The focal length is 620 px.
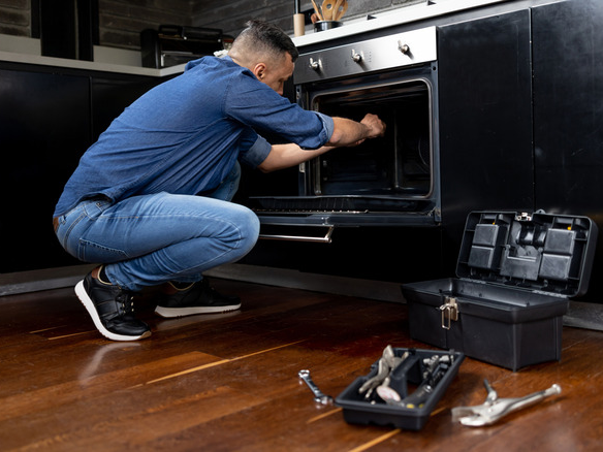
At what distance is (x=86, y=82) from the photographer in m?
2.75

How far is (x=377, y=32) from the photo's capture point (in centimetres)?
213

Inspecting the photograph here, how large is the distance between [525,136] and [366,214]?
0.53 metres

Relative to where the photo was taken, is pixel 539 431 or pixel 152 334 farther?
pixel 152 334

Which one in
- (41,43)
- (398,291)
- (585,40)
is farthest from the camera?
(41,43)

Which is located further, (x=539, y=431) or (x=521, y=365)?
(x=521, y=365)

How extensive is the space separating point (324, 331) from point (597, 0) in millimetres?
1190

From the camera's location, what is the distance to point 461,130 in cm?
195

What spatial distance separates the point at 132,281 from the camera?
73.8 inches

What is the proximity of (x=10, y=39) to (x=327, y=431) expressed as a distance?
3566mm

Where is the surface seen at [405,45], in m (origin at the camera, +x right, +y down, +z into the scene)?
(0.34, -0.59, 2.02)

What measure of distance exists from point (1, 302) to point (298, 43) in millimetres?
1556

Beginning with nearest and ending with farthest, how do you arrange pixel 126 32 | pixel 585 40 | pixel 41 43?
pixel 585 40
pixel 41 43
pixel 126 32

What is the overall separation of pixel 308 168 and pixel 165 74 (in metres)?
1.00

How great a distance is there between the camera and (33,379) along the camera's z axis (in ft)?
4.77

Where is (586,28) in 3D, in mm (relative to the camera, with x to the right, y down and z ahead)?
(775, -537, 1681)

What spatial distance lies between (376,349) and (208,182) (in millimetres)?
759

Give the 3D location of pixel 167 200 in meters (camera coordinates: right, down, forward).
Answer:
(-0.39, -0.07, 1.79)

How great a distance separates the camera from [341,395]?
1126mm

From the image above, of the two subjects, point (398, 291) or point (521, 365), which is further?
point (398, 291)

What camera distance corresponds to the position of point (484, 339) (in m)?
1.48

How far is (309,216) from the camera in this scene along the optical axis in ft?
5.64

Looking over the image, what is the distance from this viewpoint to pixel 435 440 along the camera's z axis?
1.05 metres
